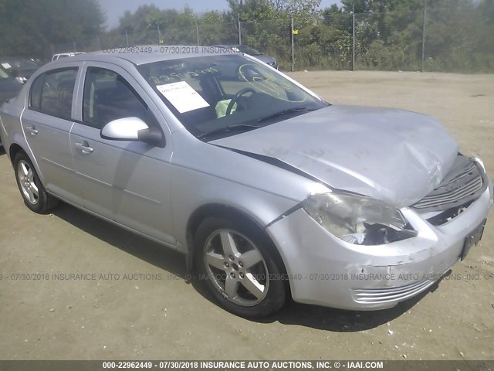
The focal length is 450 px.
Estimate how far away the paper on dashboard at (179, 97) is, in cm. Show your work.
Edge pixels: (156, 85), (209, 105)
True size ~ 41.2 cm
Apparent size = sqrt((209 - 156)**2 + (105 - 85)**2) = 57 px
Depth = focal length * true size / apparent size = 450 * 41.2 / 57 = 325.3 cm
